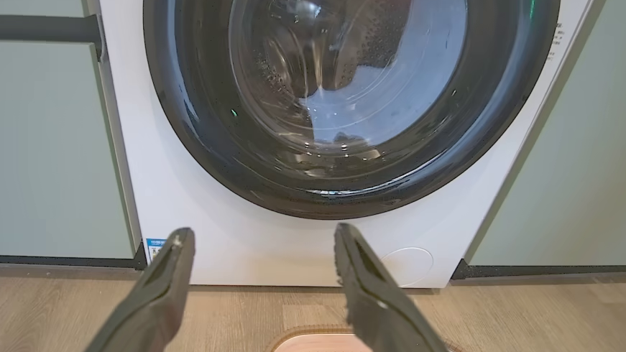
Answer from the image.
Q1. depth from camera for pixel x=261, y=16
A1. Somewhere near 43.8cm.

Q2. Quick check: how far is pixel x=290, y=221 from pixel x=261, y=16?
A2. I get 31.7cm.

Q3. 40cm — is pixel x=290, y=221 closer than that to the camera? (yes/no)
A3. No

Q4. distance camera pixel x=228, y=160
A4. Close to 48.9cm.

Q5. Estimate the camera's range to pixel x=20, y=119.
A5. That's 44.6cm.

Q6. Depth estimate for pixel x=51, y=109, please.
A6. The camera is 44.5cm from pixel x=51, y=109.

